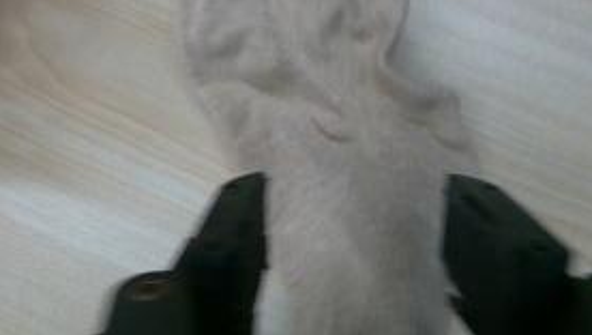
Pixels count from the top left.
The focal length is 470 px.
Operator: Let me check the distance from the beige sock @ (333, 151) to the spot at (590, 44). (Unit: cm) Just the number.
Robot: 9
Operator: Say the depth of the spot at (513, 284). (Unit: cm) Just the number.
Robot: 7
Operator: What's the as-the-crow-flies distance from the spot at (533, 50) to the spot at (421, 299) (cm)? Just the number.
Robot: 9
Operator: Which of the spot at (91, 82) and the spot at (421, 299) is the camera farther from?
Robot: spot at (91, 82)
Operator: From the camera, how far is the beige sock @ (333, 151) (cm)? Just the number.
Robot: 14
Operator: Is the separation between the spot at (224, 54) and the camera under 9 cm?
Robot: nope
